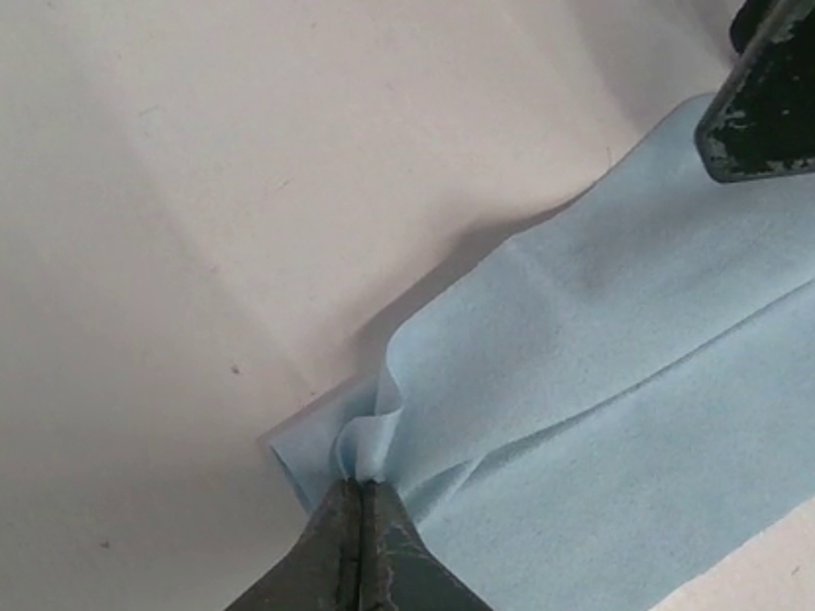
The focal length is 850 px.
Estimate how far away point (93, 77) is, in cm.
14.7
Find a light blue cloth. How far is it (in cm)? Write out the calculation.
Pixel: (676, 358)
Edges: (507, 244), (739, 543)
Size in the image = √((739 − 507)² + (543 − 244)²) = 378 px
True size ≈ 7.7 cm
Depth = focal length × true size ÷ size in the image = 850 × 7.7 ÷ 378 = 17.3 cm
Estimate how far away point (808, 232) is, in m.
0.170
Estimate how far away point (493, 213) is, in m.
0.161
